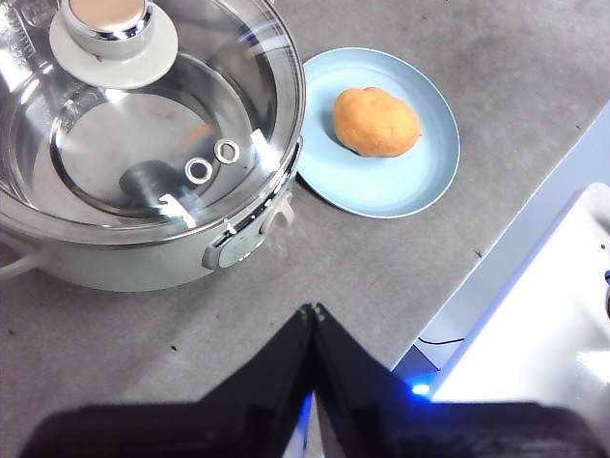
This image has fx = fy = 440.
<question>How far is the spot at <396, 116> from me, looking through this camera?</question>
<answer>17.2in</answer>
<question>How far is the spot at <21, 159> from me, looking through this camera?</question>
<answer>13.1in</answer>
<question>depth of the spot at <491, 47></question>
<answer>22.4in</answer>
